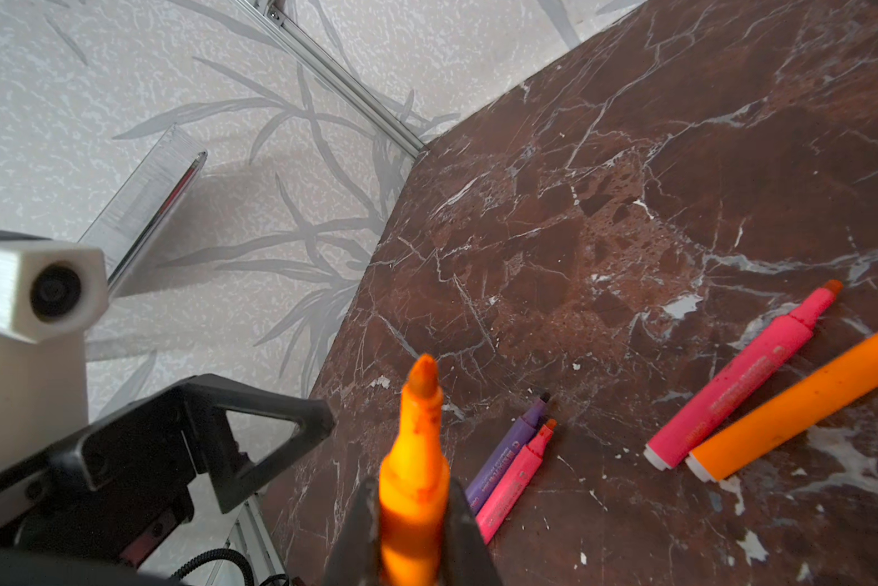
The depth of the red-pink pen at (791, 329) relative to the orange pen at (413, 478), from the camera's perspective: farther.
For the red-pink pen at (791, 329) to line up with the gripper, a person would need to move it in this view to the left.
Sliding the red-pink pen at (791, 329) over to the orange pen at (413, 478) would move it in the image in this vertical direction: down.
